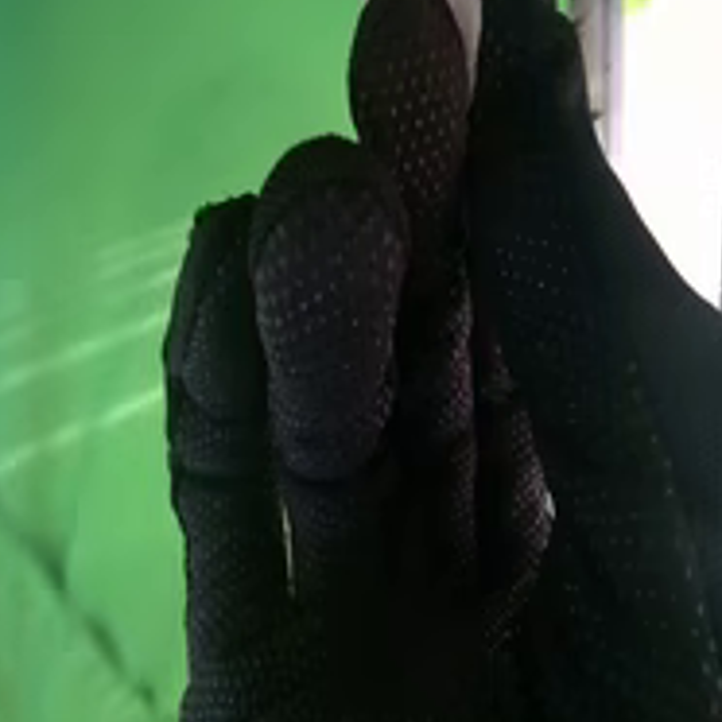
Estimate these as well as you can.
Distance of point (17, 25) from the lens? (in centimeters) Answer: I'd estimate 92.0 centimeters.
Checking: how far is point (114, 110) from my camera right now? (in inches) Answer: 39.3 inches.
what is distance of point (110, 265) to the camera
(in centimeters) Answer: About 105.4 centimeters.
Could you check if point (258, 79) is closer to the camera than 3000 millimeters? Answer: Yep
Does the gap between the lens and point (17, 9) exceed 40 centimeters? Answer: Yep
